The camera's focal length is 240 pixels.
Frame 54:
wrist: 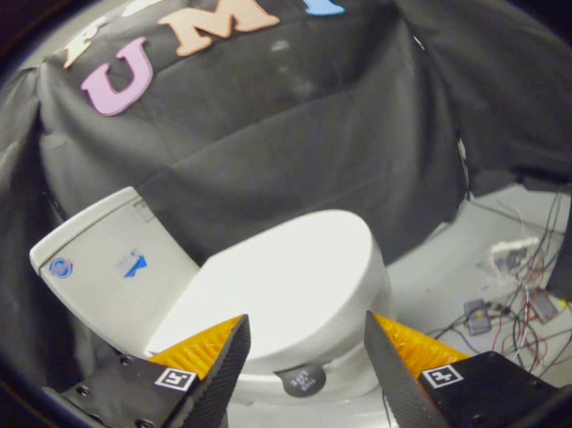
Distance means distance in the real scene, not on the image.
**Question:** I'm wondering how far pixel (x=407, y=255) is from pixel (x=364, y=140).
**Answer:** 19.3 in

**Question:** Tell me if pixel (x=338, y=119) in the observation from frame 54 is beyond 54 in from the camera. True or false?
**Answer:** false

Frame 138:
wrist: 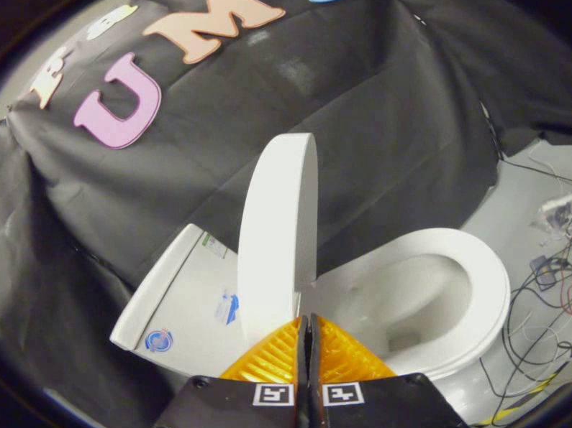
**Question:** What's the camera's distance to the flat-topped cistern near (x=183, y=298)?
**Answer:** 14.0 in

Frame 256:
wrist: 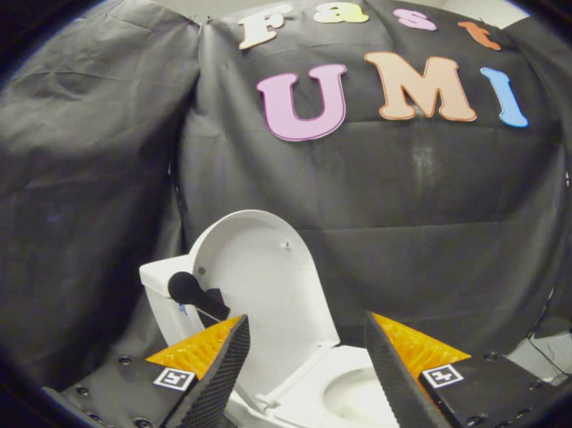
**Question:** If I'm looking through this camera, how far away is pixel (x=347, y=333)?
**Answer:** 26.6 in

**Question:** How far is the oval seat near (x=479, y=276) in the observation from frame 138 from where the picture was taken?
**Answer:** 9.5 in

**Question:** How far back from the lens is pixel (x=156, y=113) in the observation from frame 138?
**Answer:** 21.1 in

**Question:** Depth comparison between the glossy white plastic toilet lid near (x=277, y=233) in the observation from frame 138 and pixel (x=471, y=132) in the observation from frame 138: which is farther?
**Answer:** pixel (x=471, y=132) in the observation from frame 138

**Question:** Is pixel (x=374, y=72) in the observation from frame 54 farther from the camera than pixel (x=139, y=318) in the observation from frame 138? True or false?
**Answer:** true

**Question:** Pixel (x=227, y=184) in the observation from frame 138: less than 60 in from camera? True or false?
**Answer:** true

